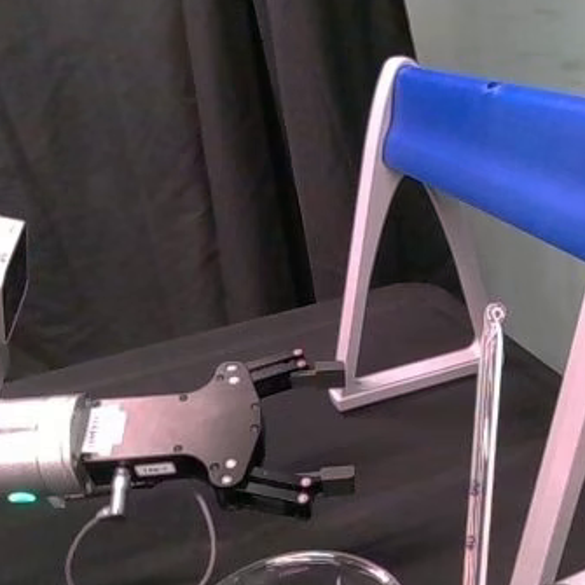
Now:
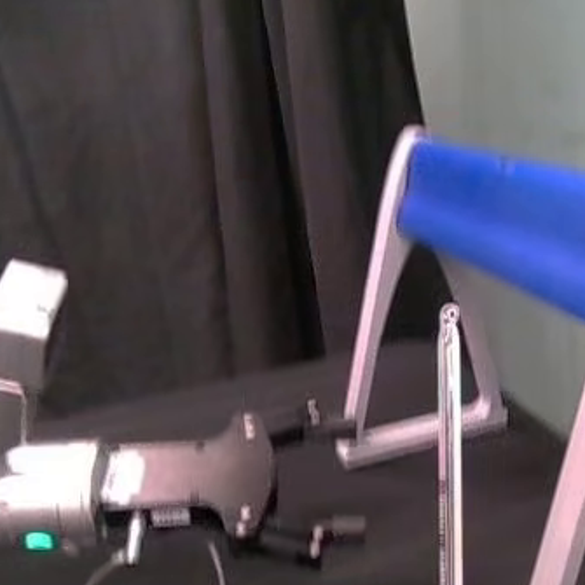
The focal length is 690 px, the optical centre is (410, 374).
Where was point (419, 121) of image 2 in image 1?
[409, 54]
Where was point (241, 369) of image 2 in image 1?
[234, 314]
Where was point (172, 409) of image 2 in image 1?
[161, 358]
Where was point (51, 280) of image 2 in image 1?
[6, 227]
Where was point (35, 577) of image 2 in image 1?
[25, 530]
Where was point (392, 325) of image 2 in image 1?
[381, 265]
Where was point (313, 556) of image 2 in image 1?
[302, 505]
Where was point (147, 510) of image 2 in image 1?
[131, 463]
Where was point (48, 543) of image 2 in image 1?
[31, 497]
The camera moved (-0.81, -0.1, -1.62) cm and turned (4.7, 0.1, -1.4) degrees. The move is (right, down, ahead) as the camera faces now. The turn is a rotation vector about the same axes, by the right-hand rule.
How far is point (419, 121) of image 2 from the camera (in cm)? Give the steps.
Same point in image 1: (409, 54)
Lens distortion: small
Without the rotation = (409, 54) rotated by (-4.7, -0.1, 1.4) degrees = (415, 120)
Shift in x = 415 - 419 = -4 px, too small to triangulate
Depth by eye ≈ 104.5 cm
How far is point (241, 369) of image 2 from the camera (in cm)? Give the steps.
Same point in image 1: (234, 314)
Lens distortion: small
Without the rotation = (234, 314) rotated by (-4.7, -0.1, 1.4) degrees = (234, 366)
Shift in x = 234 - 241 = -7 px, too small to triangulate
Depth by eye ≈ 118.4 cm
